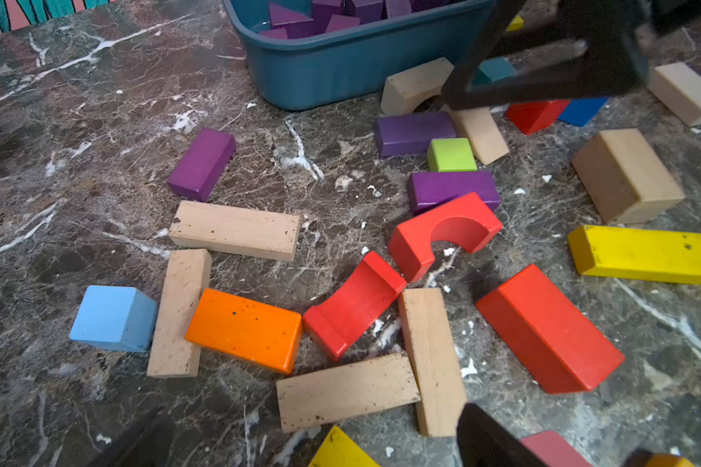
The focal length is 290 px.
Operator: Could you tell me how long the orange block located at (246, 328) is in the real world?
Robot: 2.4 in
Operator: What's the distance between the orange block located at (246, 328) and the light blue cube located at (112, 317)?
Robot: 3.0 in
